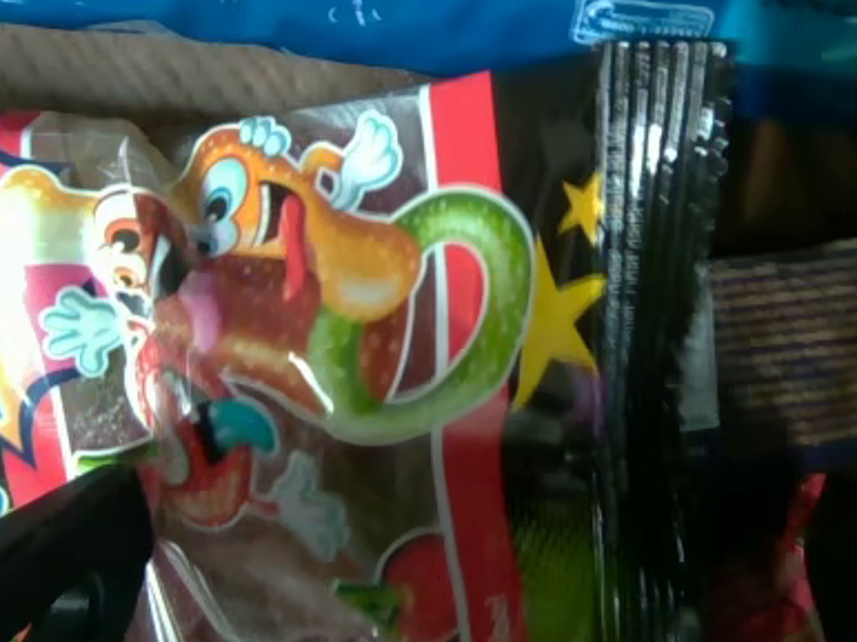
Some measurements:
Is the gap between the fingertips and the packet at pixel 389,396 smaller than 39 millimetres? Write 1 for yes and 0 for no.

1

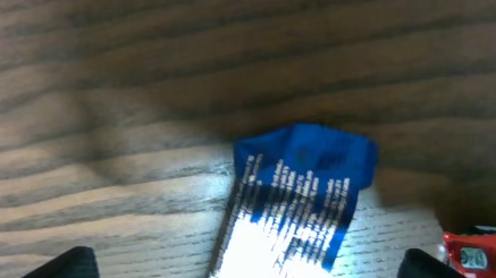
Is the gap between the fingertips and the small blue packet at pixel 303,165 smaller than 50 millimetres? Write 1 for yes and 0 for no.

1

